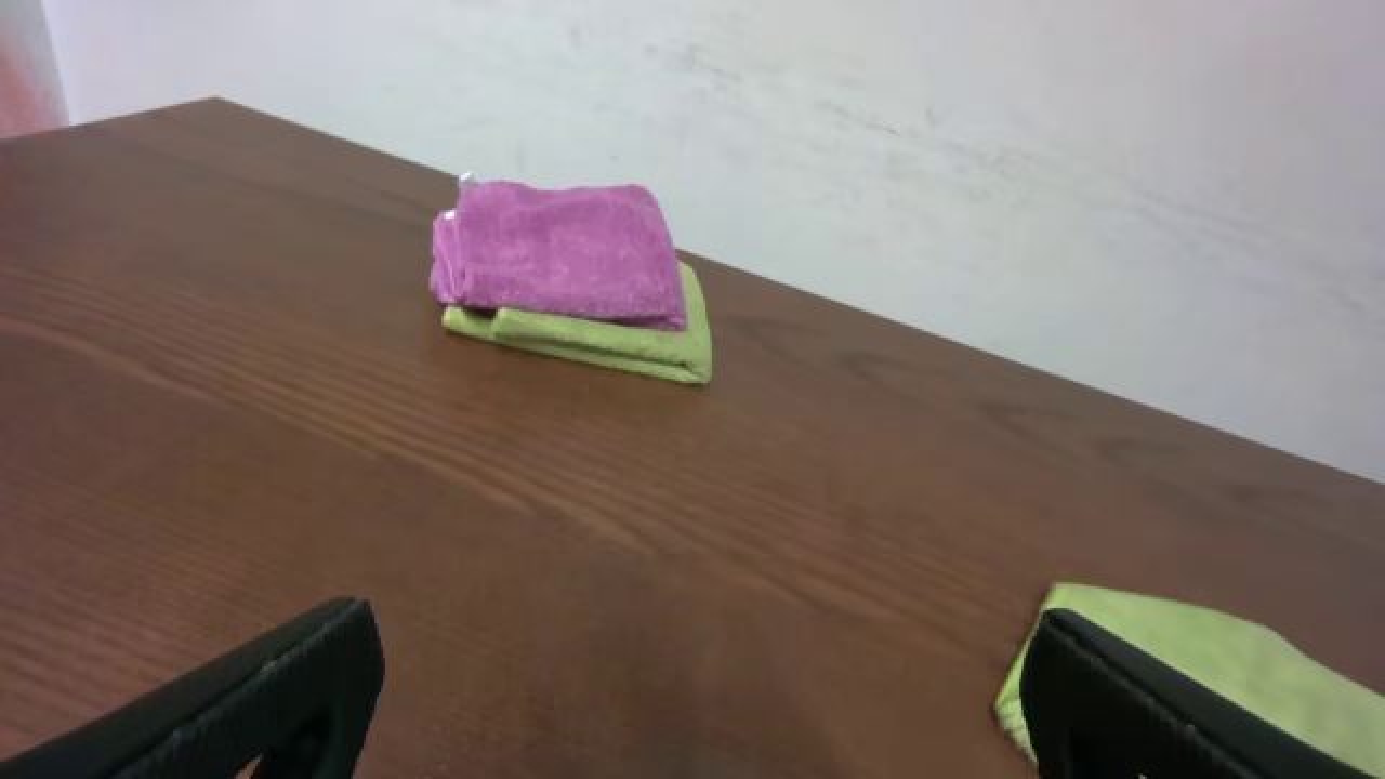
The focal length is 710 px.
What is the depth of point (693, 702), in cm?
27.2
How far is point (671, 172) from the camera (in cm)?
63.1
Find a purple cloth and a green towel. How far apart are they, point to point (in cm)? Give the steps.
Purple cloth: at (565, 252), depth ≈ 44.4 cm
Green towel: at (656, 353), depth ≈ 44.0 cm
Gap in the image plane ≈ 8.7 cm
Depth gap = 44.4 − 44.0 = 0.4 cm
Straight-line distance = √(gap in the image plane² + depth gap²) = √(8.7² + 0.4²) = 8.7 cm
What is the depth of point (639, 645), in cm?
28.6
